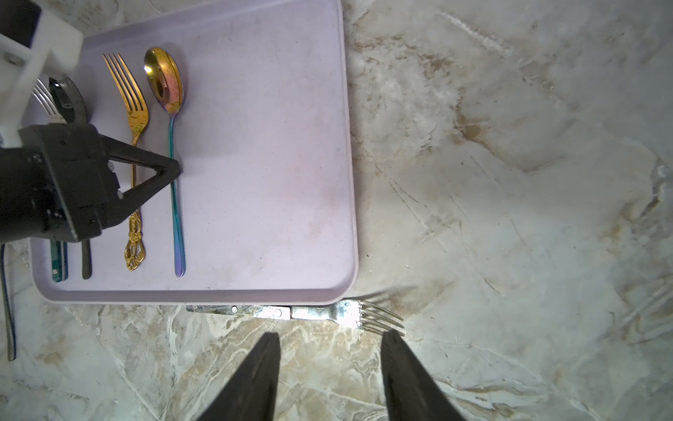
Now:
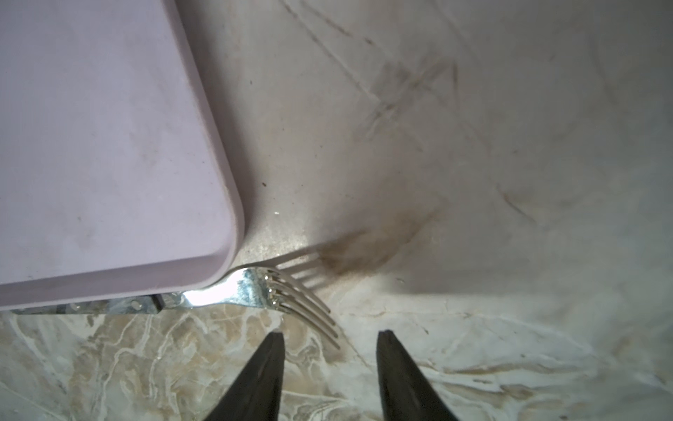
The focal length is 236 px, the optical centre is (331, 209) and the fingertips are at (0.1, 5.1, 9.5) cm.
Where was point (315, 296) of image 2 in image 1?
[385, 321]
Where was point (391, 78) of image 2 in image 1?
[433, 220]
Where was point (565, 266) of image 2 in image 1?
[518, 320]
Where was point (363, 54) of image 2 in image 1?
[422, 209]
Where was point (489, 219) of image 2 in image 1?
[478, 289]
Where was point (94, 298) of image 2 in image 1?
[249, 303]
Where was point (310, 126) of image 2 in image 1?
[395, 233]
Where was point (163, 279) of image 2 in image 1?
[298, 298]
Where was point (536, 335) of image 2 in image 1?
[509, 365]
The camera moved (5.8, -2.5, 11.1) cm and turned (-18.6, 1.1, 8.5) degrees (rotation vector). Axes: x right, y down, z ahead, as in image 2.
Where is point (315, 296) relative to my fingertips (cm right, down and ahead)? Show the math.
Match in image 1: (385, 321)
Lens distortion: small
Corrected for the turn = (385, 321) rotated by (18.6, -1.1, -8.5) degrees = (385, 229)
Parallax in x = 385 - 315 = 70 px
Pixels from centre = 385 - 331 = 54 px
Depth = (focal length * move right - pixels from centre * move ahead) / parallax = (236 * 5.8 - 54 * 11.1) / 70 = (1368.8 - 599.4) / 70 = 769.4 / 70 = 11.0 cm
Right of the camera: about -0.7 cm
Down from the camera: about 3.8 cm
From the fingertips = (right, down, depth) - fingertips = (-0.7, 3.8, 11.0) - (0.1, 5.1, 9.5) = (-0.8, -1.3, 1.5) cm
Would the fingertips close on that exact spot? no
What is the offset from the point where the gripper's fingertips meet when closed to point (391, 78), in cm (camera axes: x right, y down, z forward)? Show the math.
Match in image 1: (433, 220)
Lens distortion: small, but non-square pixels can throw off triangulation
Estimated depth: about 8.3 cm
Right of the camera: about 2.1 cm
Down from the camera: about -4.3 cm
From the fingertips = (right, down, depth) - fingertips = (2.1, -4.3, 8.3) - (0.1, 5.1, 9.5) = (2.0, -9.4, -1.2) cm
Would the fingertips close on that exact spot? no
